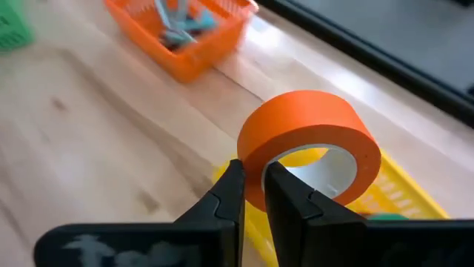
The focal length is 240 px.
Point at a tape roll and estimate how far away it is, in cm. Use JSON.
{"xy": [305, 119], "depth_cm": 9.7}
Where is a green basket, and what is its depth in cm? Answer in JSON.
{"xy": [15, 33], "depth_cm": 25.9}
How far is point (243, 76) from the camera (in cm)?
28.2
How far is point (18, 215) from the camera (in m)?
0.19
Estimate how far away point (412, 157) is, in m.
0.24
